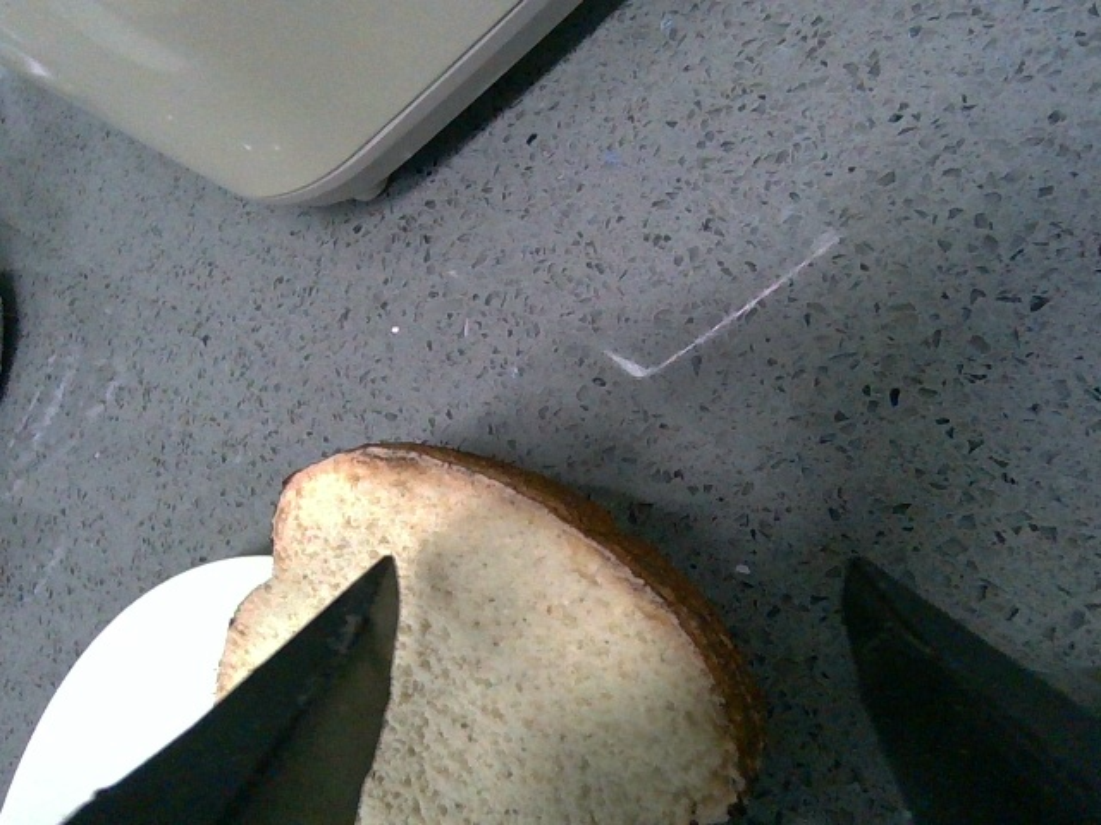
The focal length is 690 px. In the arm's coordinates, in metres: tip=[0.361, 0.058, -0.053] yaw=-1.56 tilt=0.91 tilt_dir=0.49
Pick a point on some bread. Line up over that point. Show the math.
Bread: at (572, 688)
Where the gripper would land: (604, 574)
Gap right in the image: about -0.003 m
Gap up in the image: about -0.016 m
Image right, in the arm's axes = (cos(yaw), sin(yaw)) = (cos(-1.56), sin(-1.56)) = (0.011, -1.000)
Image up, in the arm's axes = (-sin(yaw), cos(yaw)) = (1.000, 0.011)
Move = gap right * image right + gap up * image up = -0.003 * (0.011, -1.000) + (-0.016) * (1.000, 0.011) = (-0.016, 0.003) m
Goal = tip + move = (0.361, 0.058) + (-0.016, 0.003) = (0.345, 0.061) m
Length of the move = sqrt((-0.016)^2 + 0.003^2) = 0.016 m
Lined up already (within 0.02 m)? 0.016 < 0.02, so yes
